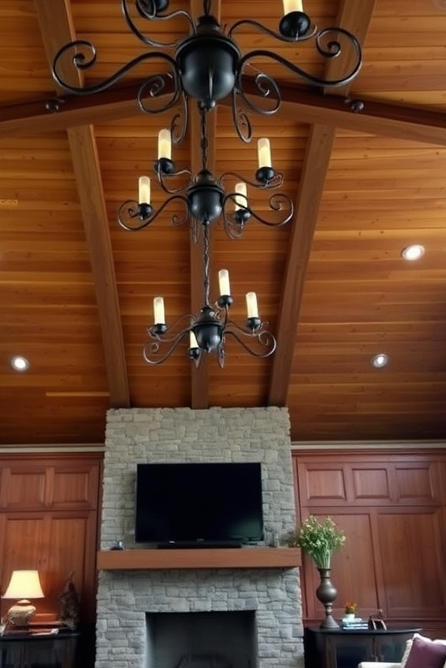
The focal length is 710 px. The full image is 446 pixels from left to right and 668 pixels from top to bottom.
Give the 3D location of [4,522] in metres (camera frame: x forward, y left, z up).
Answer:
(7.39, 2.32, -2.00)

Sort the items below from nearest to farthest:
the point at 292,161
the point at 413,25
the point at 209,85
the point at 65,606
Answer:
the point at 209,85, the point at 413,25, the point at 292,161, the point at 65,606

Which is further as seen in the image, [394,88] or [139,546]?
[139,546]

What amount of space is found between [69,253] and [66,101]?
5.81 ft

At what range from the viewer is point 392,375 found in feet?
25.3

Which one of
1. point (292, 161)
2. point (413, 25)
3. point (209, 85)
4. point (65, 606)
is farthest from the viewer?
point (65, 606)

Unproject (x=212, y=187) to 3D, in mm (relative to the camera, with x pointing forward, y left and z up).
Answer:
(3133, 48, 643)

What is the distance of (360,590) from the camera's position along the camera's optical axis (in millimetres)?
7321

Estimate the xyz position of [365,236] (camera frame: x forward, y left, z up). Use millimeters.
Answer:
(6489, -1291, 882)

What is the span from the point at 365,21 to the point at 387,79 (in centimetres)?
72

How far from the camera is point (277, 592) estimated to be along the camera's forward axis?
6.94 meters

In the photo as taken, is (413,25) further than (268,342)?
No

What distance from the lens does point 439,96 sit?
16.8 feet

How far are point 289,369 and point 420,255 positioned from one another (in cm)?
171

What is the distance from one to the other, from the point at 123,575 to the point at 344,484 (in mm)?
2559

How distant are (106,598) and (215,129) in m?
4.54

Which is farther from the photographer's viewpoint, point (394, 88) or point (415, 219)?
point (415, 219)

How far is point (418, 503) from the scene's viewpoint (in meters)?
7.63

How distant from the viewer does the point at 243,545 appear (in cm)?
706

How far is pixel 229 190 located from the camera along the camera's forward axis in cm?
601

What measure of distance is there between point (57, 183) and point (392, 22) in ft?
9.54

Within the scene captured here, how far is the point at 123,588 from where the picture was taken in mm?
6872

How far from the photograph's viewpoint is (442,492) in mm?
7669
